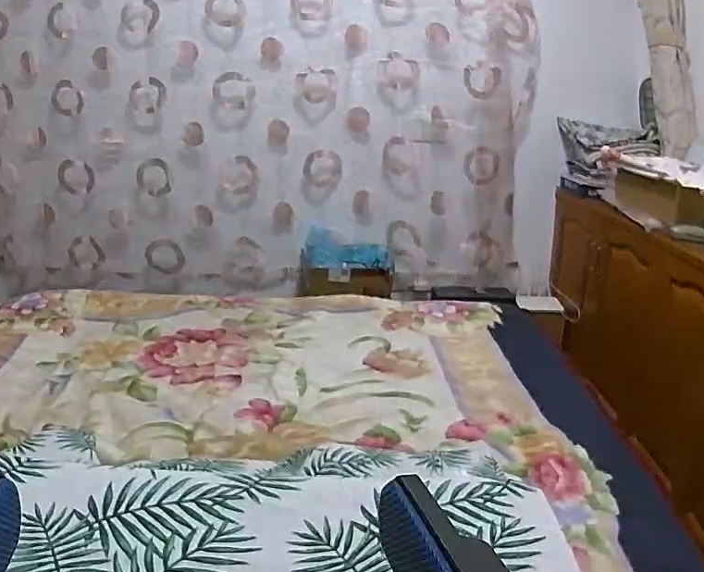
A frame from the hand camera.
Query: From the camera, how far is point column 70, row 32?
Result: 1.79 meters
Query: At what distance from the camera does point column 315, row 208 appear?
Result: 2.08 meters
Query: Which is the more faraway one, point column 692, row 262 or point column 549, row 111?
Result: Point column 549, row 111
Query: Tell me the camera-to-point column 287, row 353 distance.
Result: 1.22 meters
